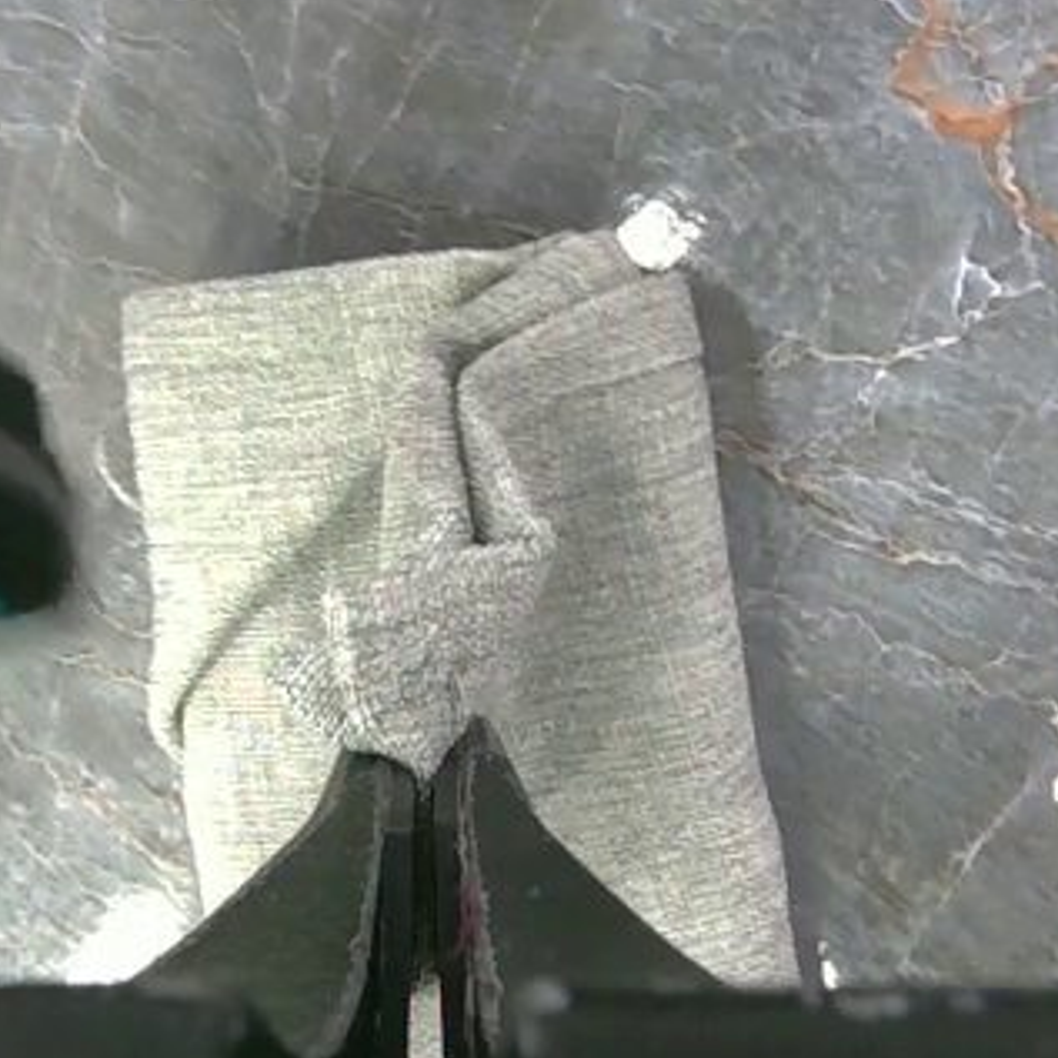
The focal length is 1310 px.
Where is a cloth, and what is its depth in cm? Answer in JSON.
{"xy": [428, 468], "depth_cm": 13.4}
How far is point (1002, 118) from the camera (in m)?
0.159
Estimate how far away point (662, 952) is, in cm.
8.4
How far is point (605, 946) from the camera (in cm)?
8.4
